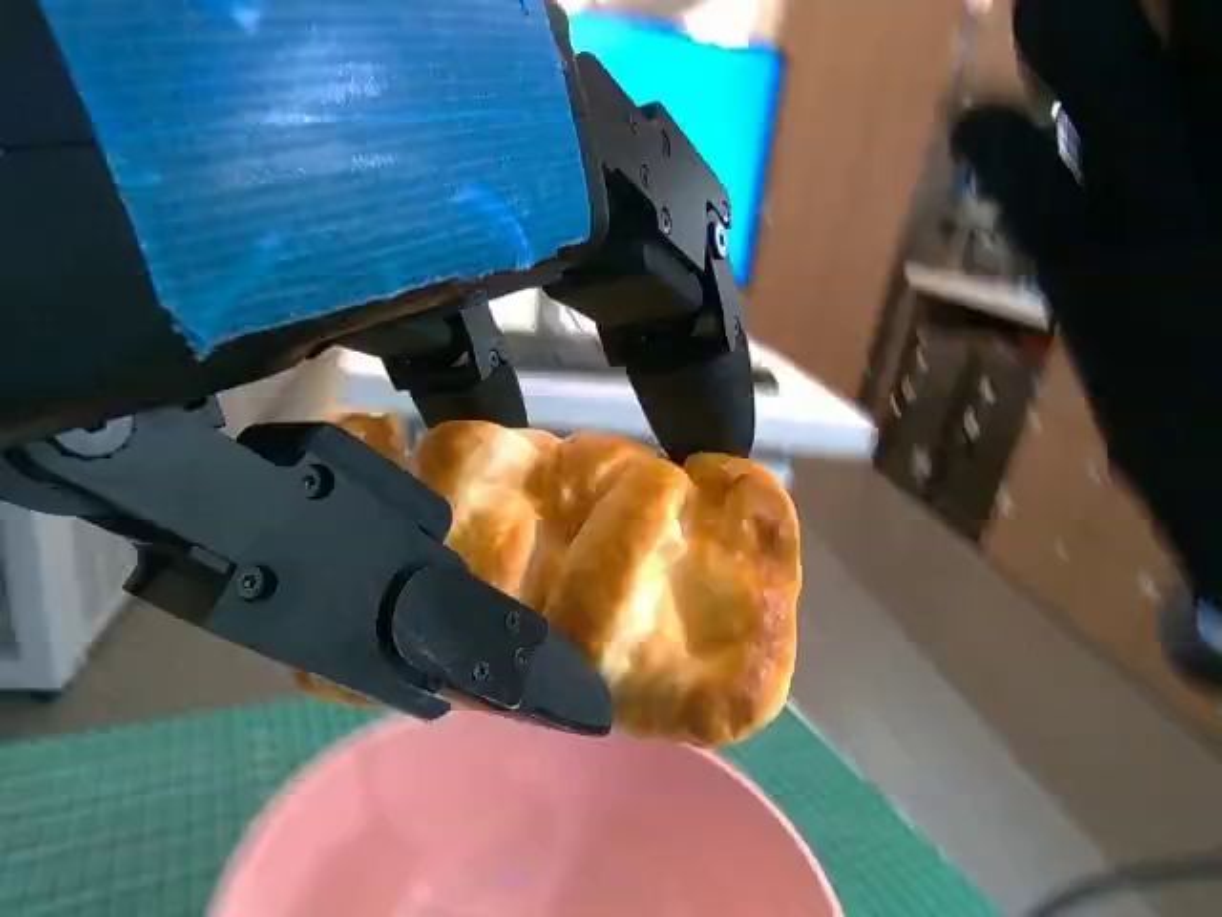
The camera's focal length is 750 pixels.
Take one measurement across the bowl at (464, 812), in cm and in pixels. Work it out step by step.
Actual size ≈ 18.7 cm
Edges: (260, 813), (779, 813)
Size in pixels = 779 - 260 = 519 px
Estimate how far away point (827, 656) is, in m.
1.826
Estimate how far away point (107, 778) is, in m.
0.359
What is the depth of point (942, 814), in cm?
139.5
